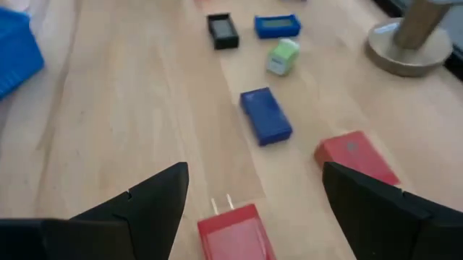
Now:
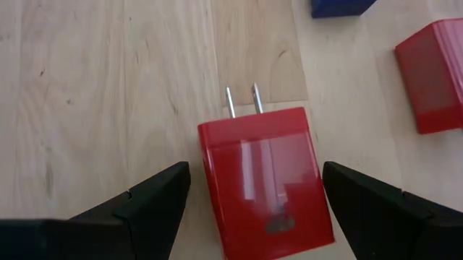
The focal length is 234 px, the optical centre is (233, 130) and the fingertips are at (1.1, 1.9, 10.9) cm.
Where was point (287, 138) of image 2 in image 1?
[245, 222]
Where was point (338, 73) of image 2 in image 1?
[281, 176]
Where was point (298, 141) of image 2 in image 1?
[251, 224]
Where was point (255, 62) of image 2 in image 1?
[228, 179]
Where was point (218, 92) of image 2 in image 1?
[208, 202]
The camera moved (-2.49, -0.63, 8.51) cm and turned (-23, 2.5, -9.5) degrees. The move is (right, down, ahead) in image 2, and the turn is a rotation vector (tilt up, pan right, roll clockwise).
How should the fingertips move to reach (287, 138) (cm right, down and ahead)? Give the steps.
In image 1: (245, 222)
Lens distortion: small
Without the rotation = (245, 222) rotated by (23, -2.5, 9.5) degrees = (227, 124)
Parallax in x = 227 - 287 = -60 px
Pixels from centre = 227 - 233 = -6 px
Depth = (focal length × move right - pixels from centre × move ahead) / parallax = (234 × (-2.49) - (-6) × 8.51) / (-60) = (-582.66 - (-51.06)) / (-60) = -531.6 / (-60) = 8.9 cm
Right of the camera = (x - centre x) × depth / focal length = (287 - 233) × 8.9 / 234 = 2.1 cm
Down from the camera = (y - centre y) × depth / focal length = (138 - 130) × 8.9 / 234 = 0.3 cm
Offset = (right, down, depth) - fingertips = (2.1, 0.3, 8.9) - (1.1, 1.9, 10.9) = (1.0, -1.6, -2.0) cm
Between the fingers? no
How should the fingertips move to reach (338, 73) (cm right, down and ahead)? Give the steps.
In image 1: (281, 176)
Lens distortion: small
Without the rotation = (281, 176) rotated by (23, -2.5, 9.5) degrees = (270, 88)
Parallax in x = 270 - 338 = -68 px
Pixels from centre = 270 - 233 = 37 px
Depth = (focal length × move right - pixels from centre × move ahead) / parallax = (234 × (-2.49) - 37 × 8.51) / (-68) = (-582.66 - 314.87) / (-68) = -897.53 / (-68) = 13.2 cm
Right of the camera = (x - centre x) × depth / focal length = (338 - 233) × 13.2 / 234 = 5.9 cm
Down from the camera = (y - centre y) × depth / focal length = (73 - 130) × 13.2 / 234 = -3.2 cm
Offset = (right, down, depth) - fingertips = (5.9, -3.2, 13.2) - (1.1, 1.9, 10.9) = (4.8, -5.1, 2.3) cm
Between the fingers? no
